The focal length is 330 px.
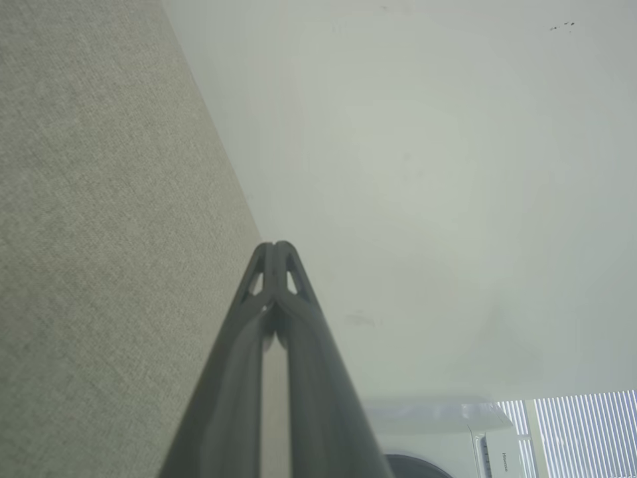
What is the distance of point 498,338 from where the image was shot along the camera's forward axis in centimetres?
95.1

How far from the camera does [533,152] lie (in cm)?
62.9

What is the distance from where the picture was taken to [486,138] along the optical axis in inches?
24.07

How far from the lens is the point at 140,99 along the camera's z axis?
0.228 m

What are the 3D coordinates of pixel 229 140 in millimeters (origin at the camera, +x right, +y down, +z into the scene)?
(-170, -189, 601)

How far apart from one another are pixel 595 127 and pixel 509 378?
27.95 inches

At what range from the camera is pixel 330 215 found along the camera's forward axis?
0.710 metres

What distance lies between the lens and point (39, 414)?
129 millimetres

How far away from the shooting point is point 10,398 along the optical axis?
0.118m

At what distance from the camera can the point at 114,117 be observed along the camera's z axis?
196 mm

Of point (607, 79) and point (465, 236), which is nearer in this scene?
point (607, 79)

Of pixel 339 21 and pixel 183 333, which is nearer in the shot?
pixel 183 333

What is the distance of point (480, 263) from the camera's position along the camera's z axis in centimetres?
79.7

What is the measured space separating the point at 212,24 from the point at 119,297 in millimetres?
486

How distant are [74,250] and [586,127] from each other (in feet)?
2.551

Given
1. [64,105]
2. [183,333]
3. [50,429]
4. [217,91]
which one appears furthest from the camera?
[217,91]

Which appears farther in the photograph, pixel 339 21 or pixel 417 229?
pixel 417 229

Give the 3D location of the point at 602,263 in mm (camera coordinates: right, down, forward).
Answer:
(614, 52, 741)

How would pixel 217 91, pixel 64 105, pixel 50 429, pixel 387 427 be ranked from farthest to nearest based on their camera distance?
pixel 387 427 → pixel 217 91 → pixel 64 105 → pixel 50 429

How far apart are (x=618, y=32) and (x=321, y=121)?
0.481 meters

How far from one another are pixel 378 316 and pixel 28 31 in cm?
88.7

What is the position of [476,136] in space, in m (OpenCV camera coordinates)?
(0.285, -0.188, 0.609)

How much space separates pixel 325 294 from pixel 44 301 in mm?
745
